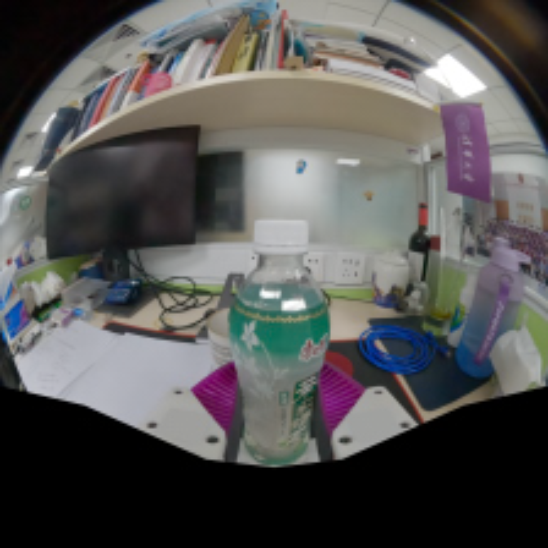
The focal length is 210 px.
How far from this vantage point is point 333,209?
54.3 cm

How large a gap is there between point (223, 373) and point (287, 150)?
1.811 feet

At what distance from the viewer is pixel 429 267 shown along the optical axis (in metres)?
0.430

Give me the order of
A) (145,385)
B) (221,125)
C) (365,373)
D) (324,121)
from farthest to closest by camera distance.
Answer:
1. (221,125)
2. (324,121)
3. (365,373)
4. (145,385)

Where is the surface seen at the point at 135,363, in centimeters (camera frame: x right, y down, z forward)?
(-22.4, 14.5, 26.7)

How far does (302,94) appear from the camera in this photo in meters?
0.295

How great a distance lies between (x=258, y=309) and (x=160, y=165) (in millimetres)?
525

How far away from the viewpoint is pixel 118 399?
183 mm

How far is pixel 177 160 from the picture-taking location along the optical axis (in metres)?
0.441

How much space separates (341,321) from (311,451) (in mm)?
319

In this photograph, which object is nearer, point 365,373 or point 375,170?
point 365,373

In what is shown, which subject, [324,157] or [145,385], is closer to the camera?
[145,385]

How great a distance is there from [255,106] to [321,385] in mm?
490

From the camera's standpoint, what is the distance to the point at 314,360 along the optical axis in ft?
0.335

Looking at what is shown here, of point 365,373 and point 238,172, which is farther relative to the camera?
point 238,172

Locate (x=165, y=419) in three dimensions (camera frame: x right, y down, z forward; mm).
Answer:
(-47, 63, 66)

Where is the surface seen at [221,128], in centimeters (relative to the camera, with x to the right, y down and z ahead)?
(-14.3, -38.8, 46.4)

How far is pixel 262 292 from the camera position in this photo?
3.95 inches

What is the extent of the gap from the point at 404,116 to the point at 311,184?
1.038 ft

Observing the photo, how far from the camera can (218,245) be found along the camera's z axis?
55.6 cm

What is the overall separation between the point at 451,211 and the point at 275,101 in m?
0.432

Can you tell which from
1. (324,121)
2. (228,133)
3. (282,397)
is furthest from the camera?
(228,133)

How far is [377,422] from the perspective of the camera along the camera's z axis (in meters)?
0.066
